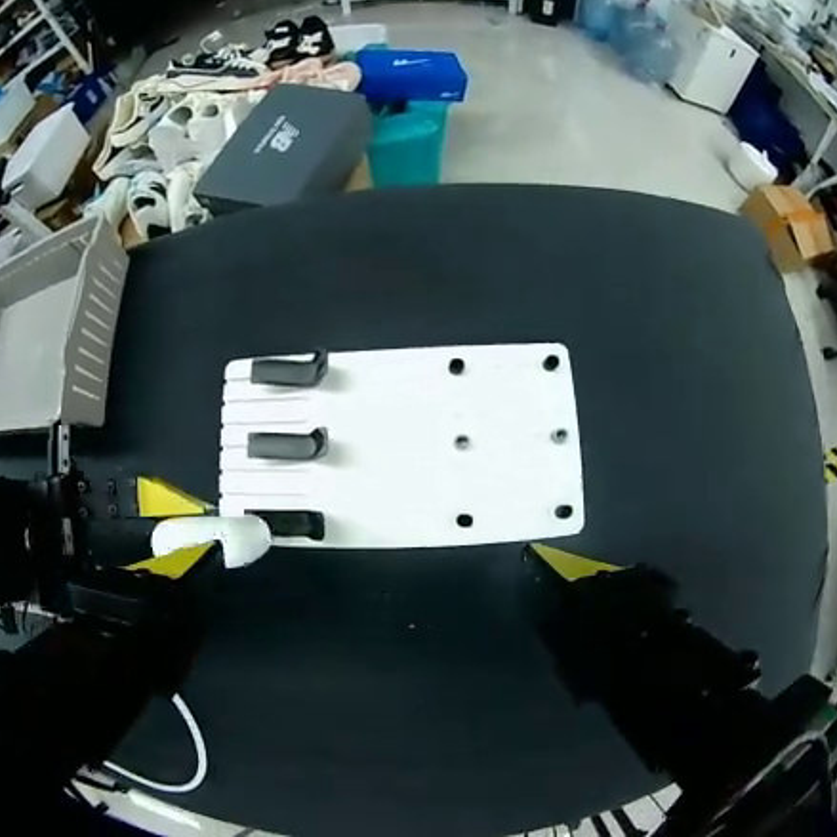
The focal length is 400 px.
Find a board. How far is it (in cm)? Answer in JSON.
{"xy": [414, 447], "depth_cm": 30.8}
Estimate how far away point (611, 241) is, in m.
0.341
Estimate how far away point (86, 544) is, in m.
0.164
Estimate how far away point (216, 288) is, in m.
0.376
